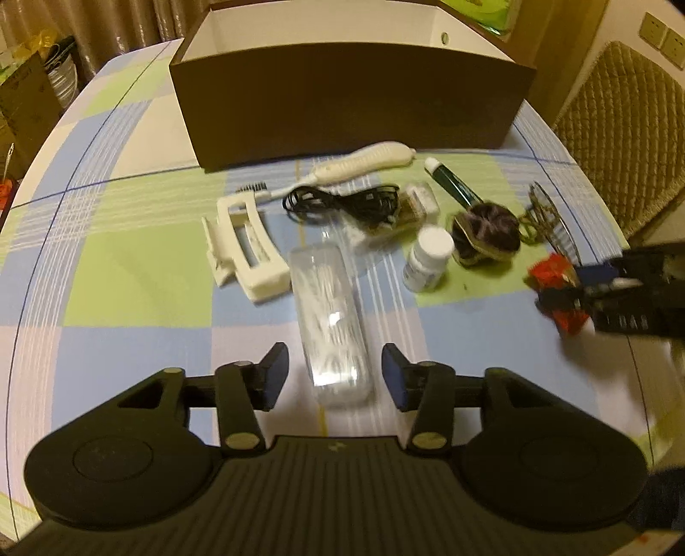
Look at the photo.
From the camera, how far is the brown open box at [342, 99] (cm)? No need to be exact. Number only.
23
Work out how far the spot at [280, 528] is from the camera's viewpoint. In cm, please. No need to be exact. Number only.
4
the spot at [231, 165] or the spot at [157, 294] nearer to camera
spot at [157, 294]
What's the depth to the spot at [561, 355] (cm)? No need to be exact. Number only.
20
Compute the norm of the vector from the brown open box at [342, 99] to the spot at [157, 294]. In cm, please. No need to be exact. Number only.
21
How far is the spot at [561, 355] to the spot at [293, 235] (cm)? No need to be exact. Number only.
23
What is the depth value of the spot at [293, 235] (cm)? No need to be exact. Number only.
24
